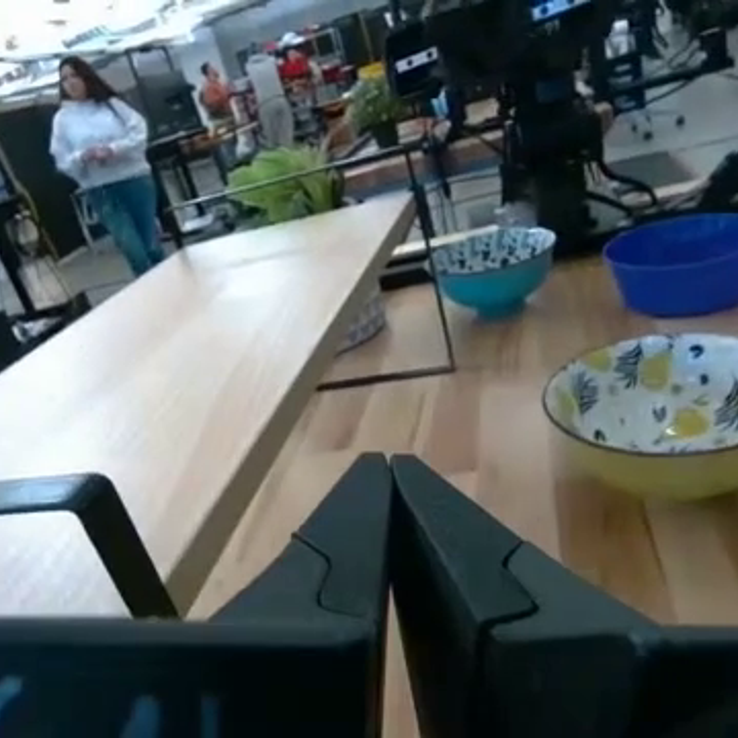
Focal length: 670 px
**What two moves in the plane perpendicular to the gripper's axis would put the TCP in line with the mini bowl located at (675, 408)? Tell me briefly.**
It's 178 millimetres right and 89 millimetres down.

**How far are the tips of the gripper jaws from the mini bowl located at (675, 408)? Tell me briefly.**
Distance is 315 millimetres.

